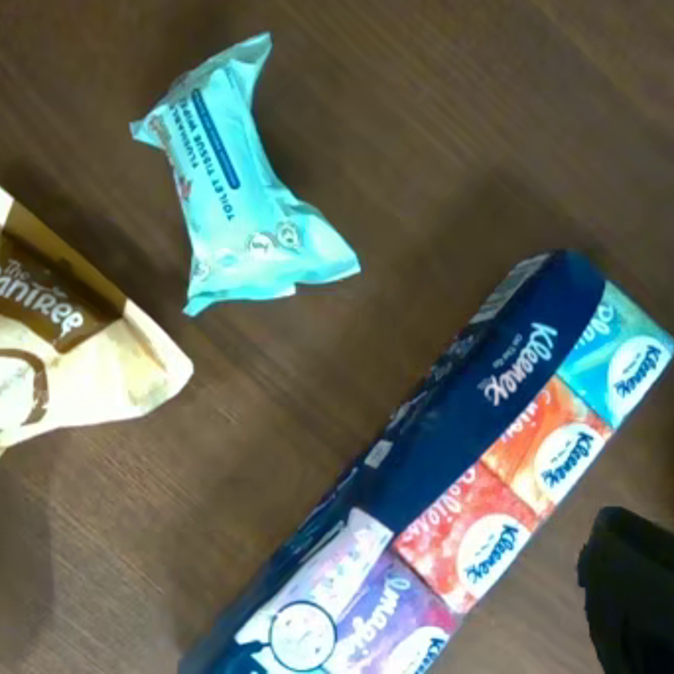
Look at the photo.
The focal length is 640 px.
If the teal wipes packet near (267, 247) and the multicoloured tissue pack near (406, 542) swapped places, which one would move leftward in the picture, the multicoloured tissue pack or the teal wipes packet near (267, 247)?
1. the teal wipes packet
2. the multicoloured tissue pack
2.
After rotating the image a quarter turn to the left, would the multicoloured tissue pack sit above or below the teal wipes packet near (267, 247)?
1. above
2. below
1.
